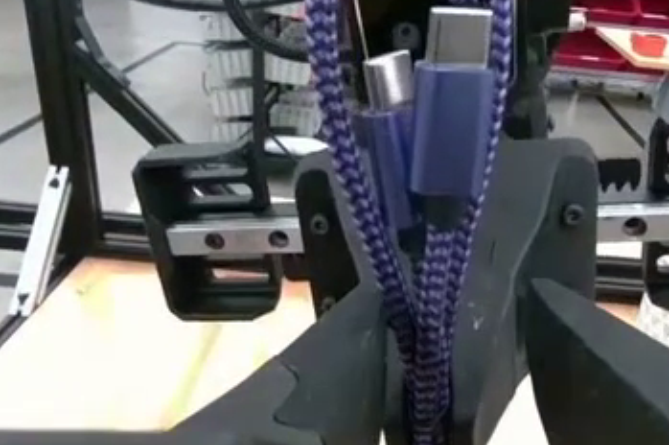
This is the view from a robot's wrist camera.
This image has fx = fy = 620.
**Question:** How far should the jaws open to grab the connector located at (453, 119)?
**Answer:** Roughly 0.010 m.

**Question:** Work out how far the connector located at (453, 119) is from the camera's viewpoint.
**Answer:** Looks like 0.083 m.

